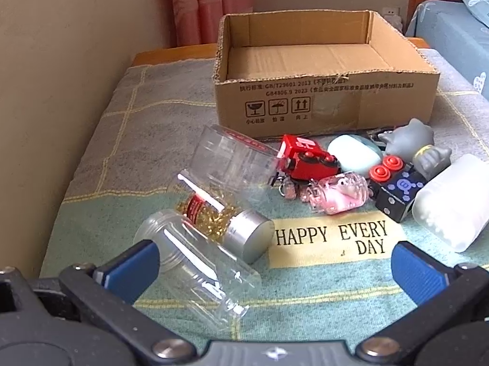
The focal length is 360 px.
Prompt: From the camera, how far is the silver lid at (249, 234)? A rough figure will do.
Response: 25 cm.

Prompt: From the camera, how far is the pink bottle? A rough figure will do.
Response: 31 cm.

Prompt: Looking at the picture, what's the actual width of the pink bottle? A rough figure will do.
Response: 3 cm.

